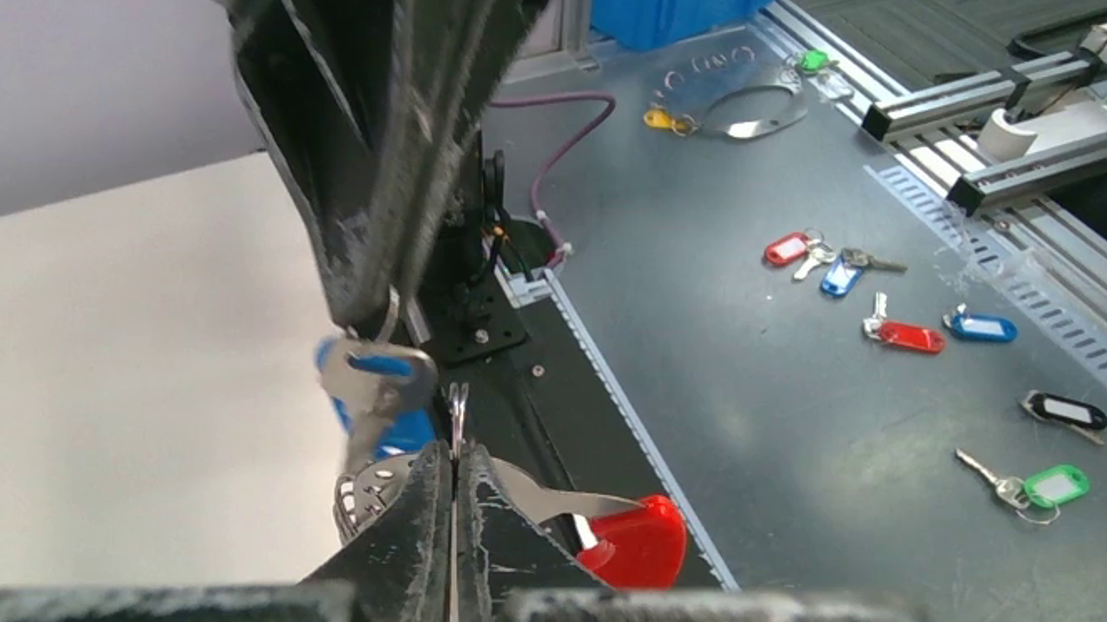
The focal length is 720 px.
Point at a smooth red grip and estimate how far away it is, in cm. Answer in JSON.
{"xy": [634, 557], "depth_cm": 18.0}
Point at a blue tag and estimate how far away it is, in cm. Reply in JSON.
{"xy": [841, 276], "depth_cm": 59.7}
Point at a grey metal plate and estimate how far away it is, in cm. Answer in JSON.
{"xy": [806, 420], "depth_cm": 52.2}
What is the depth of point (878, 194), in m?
0.66
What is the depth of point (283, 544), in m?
0.49
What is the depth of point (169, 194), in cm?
71.8
